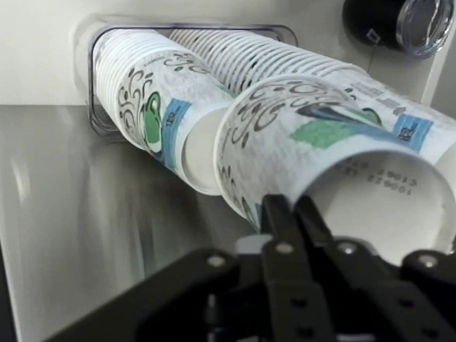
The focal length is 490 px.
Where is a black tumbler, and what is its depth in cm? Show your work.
Pixel: (380, 12)
Edges: (345, 0), (450, 26)
Apparent span = sqrt((450 - 345)**2 + (26 - 0)**2) = 108 px
True span ~ 12.8 cm
Depth = focal length * true span / apparent span = 490 * 12.8 / 108 = 58.1 cm
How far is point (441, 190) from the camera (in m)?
0.17
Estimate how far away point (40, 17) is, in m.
0.48
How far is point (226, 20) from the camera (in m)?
0.57
